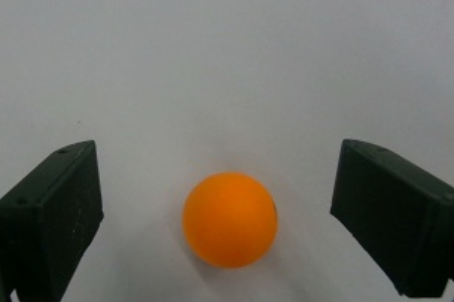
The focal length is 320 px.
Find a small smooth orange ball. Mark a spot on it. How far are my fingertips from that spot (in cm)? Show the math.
Where the fingertips would meet: pixel (220, 185), depth ≈ 11.2 cm
Small smooth orange ball: pixel (229, 219), depth ≈ 12.3 cm
Ahead = object depth − fingertip depth = 12.3 − 11.2 = 1.1 cm
Right of the fingertips ≈ 0.5 cm
Down from the fingertips ≈ 1.4 cm
Distance = √(ahead² + right² + down²) = √(1.1² + 0.5² + 1.4²) = 1.8 cm
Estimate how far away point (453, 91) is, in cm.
16.2
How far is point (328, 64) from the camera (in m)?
0.170
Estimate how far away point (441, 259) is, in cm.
7.2
